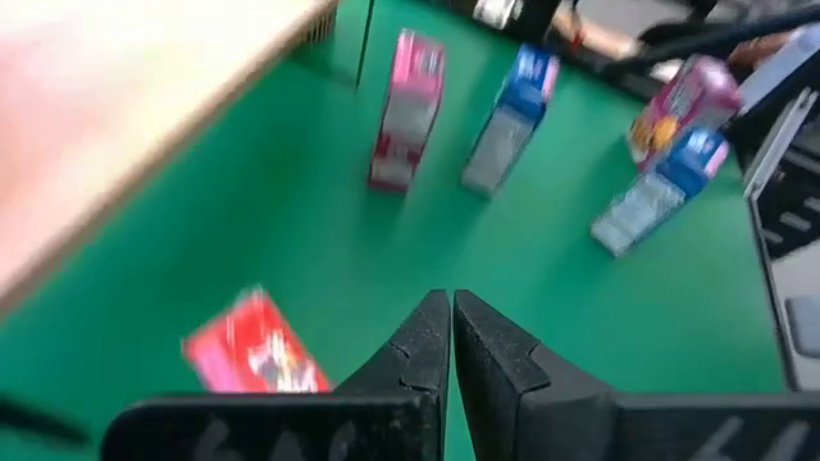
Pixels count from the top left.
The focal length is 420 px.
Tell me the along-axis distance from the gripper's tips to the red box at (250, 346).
Roughly 2.1 in.
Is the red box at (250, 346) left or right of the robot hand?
Left, no doubt.
